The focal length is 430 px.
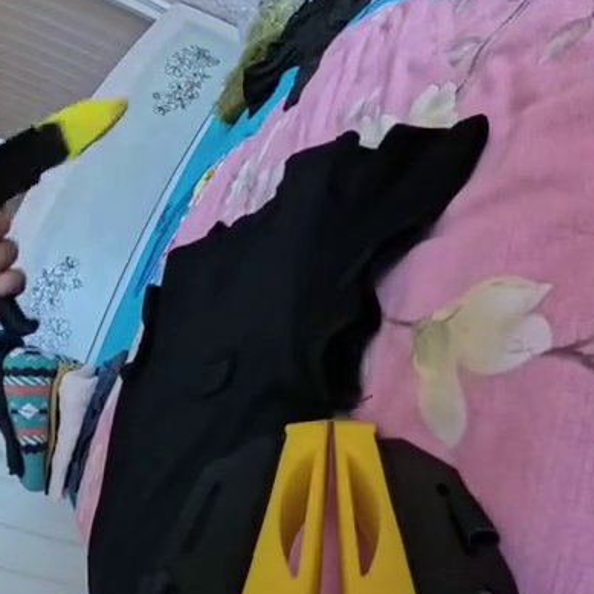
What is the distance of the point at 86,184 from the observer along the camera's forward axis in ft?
5.217

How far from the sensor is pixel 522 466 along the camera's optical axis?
0.332 feet

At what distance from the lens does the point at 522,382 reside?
0.115 meters

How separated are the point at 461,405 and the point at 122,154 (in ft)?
5.985

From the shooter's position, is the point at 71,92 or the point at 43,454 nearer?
the point at 43,454

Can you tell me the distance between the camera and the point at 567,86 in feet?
0.561

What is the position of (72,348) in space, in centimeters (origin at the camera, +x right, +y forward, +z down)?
(-81.5, 144.7, 14.7)

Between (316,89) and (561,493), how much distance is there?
0.555 metres

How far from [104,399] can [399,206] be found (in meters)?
0.973

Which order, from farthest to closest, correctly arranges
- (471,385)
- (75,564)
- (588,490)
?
(75,564), (471,385), (588,490)

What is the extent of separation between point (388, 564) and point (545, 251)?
0.119 metres

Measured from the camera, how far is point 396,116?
316 millimetres

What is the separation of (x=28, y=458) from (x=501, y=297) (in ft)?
3.678

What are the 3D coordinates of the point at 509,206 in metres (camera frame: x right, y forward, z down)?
(0.084, 0.164, -0.041)

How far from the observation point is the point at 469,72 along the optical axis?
0.254 metres

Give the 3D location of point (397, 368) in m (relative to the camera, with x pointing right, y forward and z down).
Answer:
(0.041, 0.168, 0.028)

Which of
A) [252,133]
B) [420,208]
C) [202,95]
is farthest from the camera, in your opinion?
[202,95]

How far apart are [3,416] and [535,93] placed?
1.183 meters

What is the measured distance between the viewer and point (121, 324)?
135.9cm

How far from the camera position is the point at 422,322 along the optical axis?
0.549ft

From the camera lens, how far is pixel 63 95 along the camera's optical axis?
1860mm

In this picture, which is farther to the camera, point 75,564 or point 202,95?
point 202,95

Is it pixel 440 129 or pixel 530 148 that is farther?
pixel 440 129
